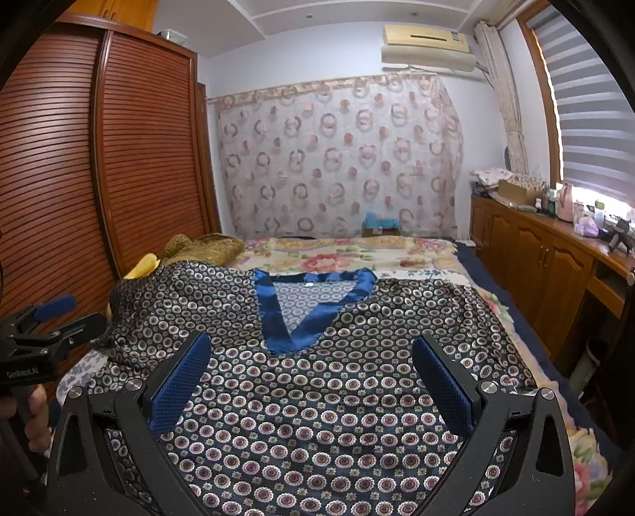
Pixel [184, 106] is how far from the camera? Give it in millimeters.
1049 millimeters
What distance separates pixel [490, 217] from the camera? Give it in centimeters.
149.4 centimeters
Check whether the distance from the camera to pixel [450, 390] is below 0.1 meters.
Yes
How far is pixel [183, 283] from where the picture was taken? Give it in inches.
16.3 inches
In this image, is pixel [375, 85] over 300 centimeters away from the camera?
No
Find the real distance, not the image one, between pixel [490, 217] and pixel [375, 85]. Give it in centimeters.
144.8 centimeters
